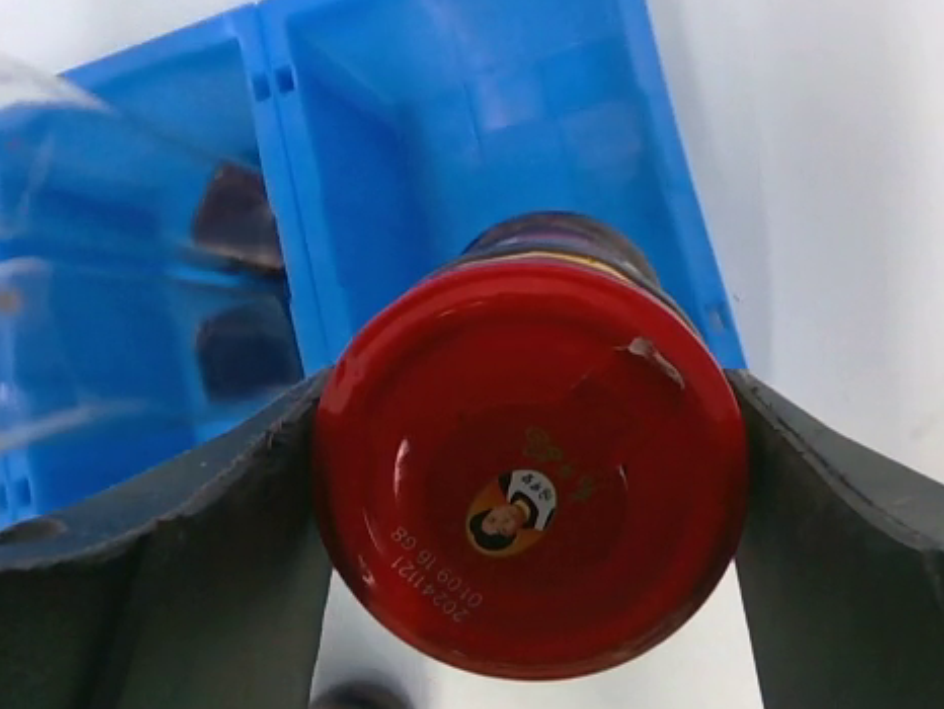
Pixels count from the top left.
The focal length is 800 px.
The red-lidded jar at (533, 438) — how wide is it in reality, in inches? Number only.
2.5

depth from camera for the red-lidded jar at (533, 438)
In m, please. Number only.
0.114

